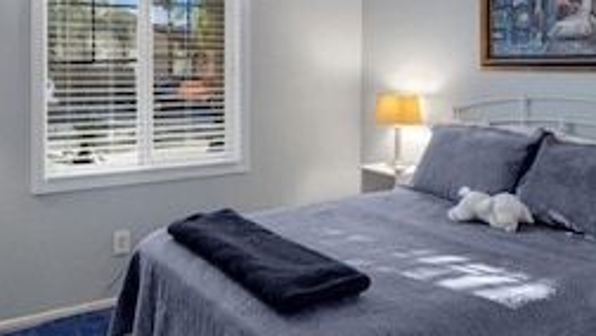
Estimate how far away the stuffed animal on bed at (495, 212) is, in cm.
266.2
